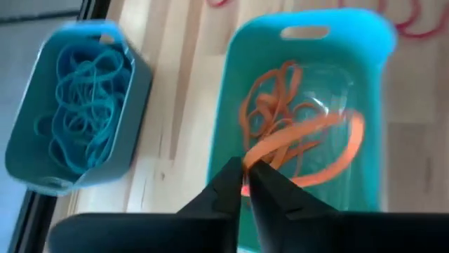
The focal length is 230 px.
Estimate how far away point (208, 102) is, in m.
0.224
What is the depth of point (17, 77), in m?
1.726
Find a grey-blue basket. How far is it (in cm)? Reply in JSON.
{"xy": [137, 77], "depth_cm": 21.6}
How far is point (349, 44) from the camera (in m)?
0.164
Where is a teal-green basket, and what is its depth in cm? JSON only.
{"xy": [229, 105], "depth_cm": 16.6}
